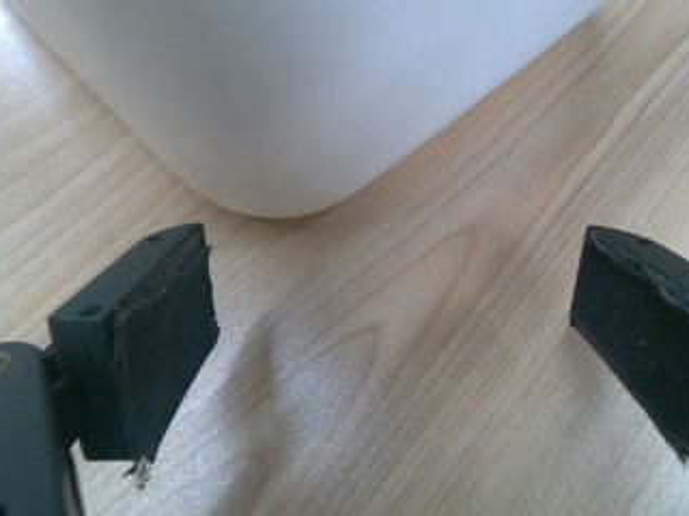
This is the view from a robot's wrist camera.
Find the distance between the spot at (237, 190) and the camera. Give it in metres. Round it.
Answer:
About 0.11m.
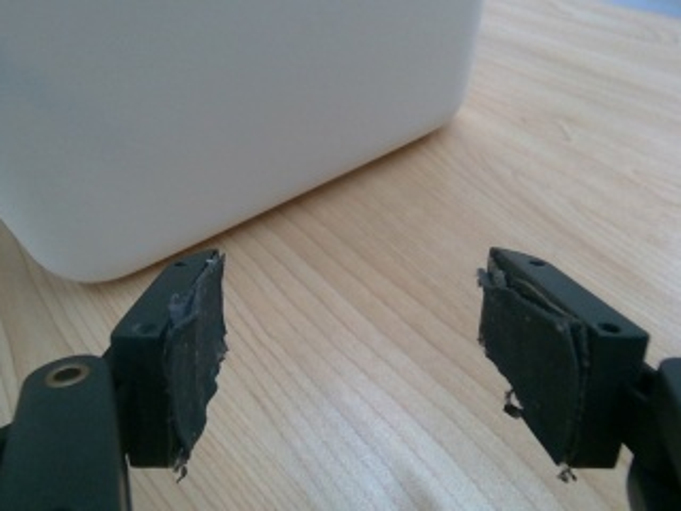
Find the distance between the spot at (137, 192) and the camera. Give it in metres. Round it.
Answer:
About 0.17m.
